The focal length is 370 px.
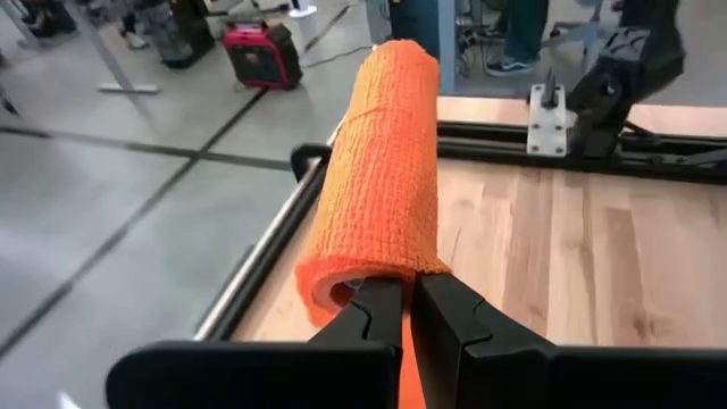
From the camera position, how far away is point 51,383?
1.362m

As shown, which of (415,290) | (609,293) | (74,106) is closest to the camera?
(415,290)

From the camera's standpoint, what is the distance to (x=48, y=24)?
4260 mm

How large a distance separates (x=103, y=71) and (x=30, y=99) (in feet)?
2.227

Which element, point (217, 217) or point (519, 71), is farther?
point (519, 71)

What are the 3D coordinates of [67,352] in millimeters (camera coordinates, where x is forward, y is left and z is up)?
(1445, 1184, -577)

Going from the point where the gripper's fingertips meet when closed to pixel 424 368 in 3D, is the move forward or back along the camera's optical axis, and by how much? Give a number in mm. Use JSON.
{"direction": "back", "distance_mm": 27}

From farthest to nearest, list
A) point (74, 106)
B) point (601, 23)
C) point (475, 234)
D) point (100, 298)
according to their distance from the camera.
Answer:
1. point (74, 106)
2. point (601, 23)
3. point (100, 298)
4. point (475, 234)

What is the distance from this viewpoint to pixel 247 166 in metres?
2.129

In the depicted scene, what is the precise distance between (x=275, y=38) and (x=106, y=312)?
187.0 centimetres

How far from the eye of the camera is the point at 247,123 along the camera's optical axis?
2482mm

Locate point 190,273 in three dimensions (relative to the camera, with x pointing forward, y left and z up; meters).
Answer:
(1.630, 0.781, -0.293)

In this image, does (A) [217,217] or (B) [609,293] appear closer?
(B) [609,293]

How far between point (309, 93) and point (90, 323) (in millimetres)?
1867

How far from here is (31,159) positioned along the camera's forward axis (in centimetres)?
263.7

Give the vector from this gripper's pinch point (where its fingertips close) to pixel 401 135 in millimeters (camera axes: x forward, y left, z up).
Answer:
(12, -2, 43)

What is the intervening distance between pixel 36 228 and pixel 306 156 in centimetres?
228.7

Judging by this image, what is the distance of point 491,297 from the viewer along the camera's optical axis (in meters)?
0.397

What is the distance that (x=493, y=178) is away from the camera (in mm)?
523

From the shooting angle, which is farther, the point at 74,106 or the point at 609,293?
the point at 74,106

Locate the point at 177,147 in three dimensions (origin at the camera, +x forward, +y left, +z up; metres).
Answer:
(2.415, 1.240, 0.397)

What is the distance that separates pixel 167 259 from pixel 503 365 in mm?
1933

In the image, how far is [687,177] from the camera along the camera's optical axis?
45.7 cm

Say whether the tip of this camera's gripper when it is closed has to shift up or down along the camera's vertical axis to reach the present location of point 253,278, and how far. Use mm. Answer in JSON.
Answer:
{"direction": "down", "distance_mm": 68}

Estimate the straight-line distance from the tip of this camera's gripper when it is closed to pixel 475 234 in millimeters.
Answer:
373

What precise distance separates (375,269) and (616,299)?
15.26 inches

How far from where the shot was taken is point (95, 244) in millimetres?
1876
